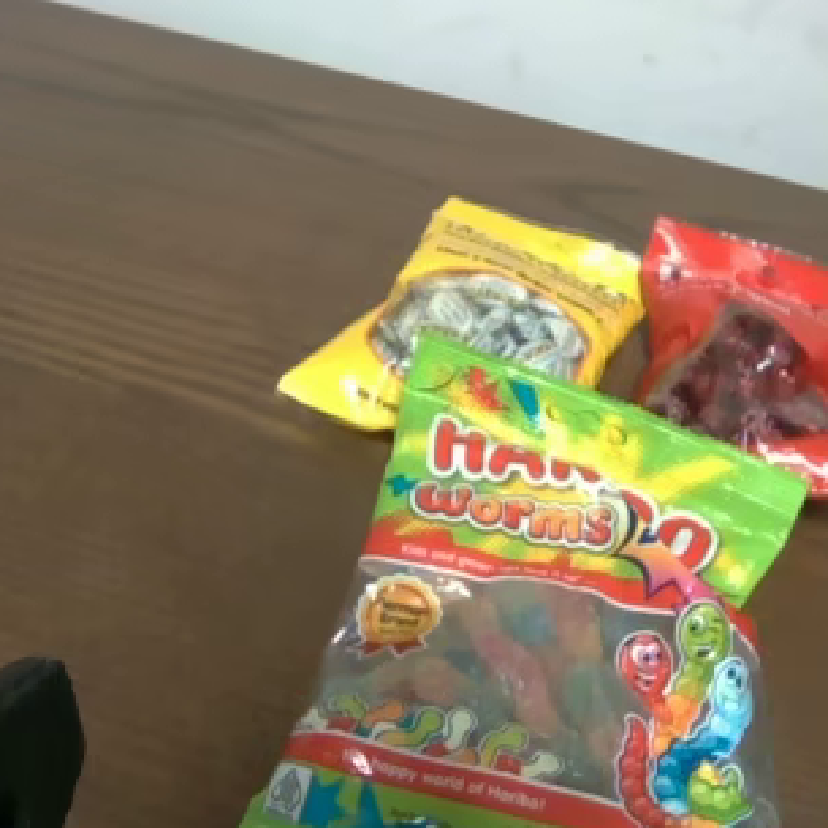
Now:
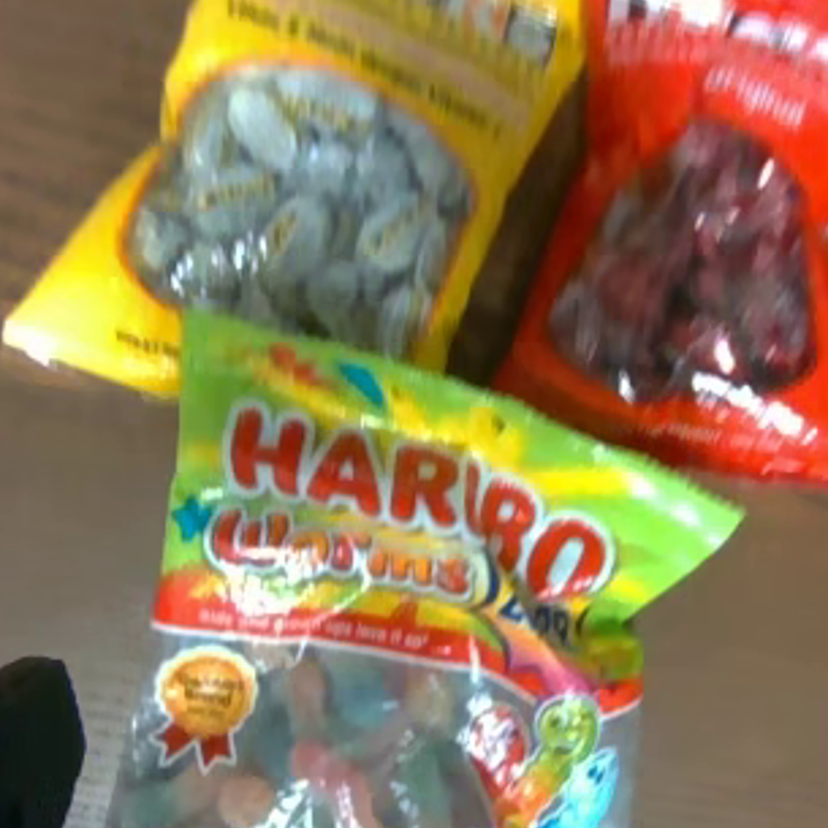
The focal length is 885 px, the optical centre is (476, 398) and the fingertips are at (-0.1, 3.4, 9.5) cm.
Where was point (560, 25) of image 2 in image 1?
[627, 295]
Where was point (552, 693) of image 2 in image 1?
[689, 601]
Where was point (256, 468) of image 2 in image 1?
[450, 455]
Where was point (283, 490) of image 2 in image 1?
[469, 471]
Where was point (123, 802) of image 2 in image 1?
[327, 680]
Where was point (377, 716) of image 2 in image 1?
[542, 629]
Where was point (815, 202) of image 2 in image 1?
[811, 357]
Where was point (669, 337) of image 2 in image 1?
[730, 413]
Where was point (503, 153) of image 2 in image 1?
[604, 331]
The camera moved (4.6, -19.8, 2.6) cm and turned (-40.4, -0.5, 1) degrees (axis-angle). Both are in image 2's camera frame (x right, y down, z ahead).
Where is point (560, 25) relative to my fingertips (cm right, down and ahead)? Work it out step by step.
Match in image 1: (627, 295)
Lens distortion: small
Corrected for the turn = (627, 295) rotated by (40.4, 0.5, -1) degrees = (697, -559)
Shift in y = -559 − 25 = -584 px
Pixels from centre = -559 − 398 = -957 px
Depth = (focal length × move down − pixels from centre × move ahead) / shift = (885 × (-19.8) − (-957) × 2.6) / (-584) = (-17523 − (-2488.2)) / (-584) = -15034.8 / (-584) = 25.7 cm
Right of the camera = (x − centre x) × depth / focal length = (560 − 476) × 25.7 / 885 = 2.4 cm
Down from the camera = (y − centre y) × depth / focal length = (25 − 398) × 25.7 / 885 = -10.8 cm
From the fingertips = (right, down, depth) − fingertips = (2.4, -10.8, 25.7) − (-0.1, 3.4, 9.5) = (2.5, -14.2, 16.2) cm
Between the fingers? no
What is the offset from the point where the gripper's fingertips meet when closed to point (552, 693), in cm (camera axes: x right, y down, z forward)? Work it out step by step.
Match in image 1: (689, 601)
Lens distortion: small
Corrected for the turn = (689, 601) rotated by (40.4, 0.5, -1) degrees = (717, -67)
Shift in y = -67 − 693 = -760 px
Pixels from centre = -67 − 398 = -465 px
Depth = (focal length × move down − pixels from centre × move ahead) / shift = (885 × (-19.8) − (-465) × 2.6) / (-760) = (-17523 − (-1209)) / (-760) = -16314 / (-760) = 21.5 cm
Right of the camera = (x − centre x) × depth / focal length = (552 − 476) × 21.5 / 885 = 1.8 cm
Down from the camera = (y − centre y) × depth / focal length = (693 − 398) × 21.5 / 885 = 7.2 cm
From the fingertips = (right, down, depth) − fingertips = (1.8, 7.2, 21.5) − (-0.1, 3.4, 9.5) = (1.9, 3.8, 12.0) cm
Between the fingers? no
